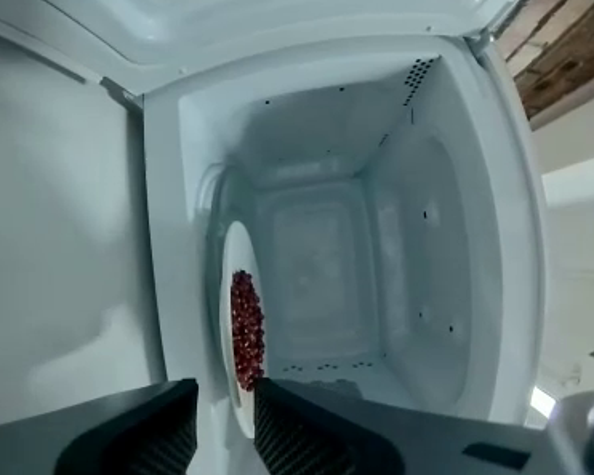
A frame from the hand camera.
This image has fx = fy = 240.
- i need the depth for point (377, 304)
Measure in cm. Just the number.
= 38.6
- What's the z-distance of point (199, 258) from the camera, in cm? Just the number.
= 13.9
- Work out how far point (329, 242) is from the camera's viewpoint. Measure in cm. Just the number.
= 40.7
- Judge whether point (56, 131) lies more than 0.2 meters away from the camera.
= no
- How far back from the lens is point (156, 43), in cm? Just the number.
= 9.6
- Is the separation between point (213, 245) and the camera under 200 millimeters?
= yes
